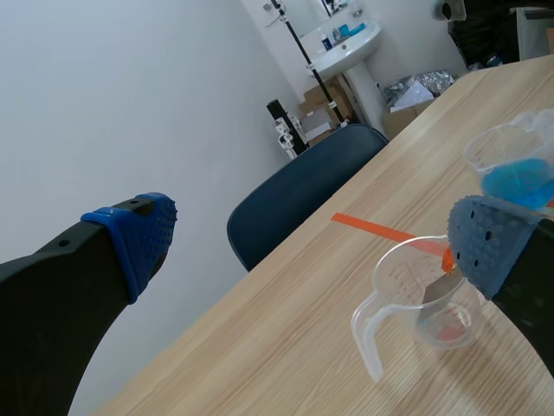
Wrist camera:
proximity winner the surface at (256,195) vs the surface at (338,258):
The surface at (338,258).
the surface at (508,43) distance from lens:
202.9 centimetres.
camera-to-surface at (357,235) distance:
57.3 centimetres.
the surface at (526,365) depth from viewpoint:
29.1 centimetres.
the surface at (78,134) camera distance:
104.1 centimetres.
range the surface at (508,43) to the surface at (165,59):
198.6 centimetres.
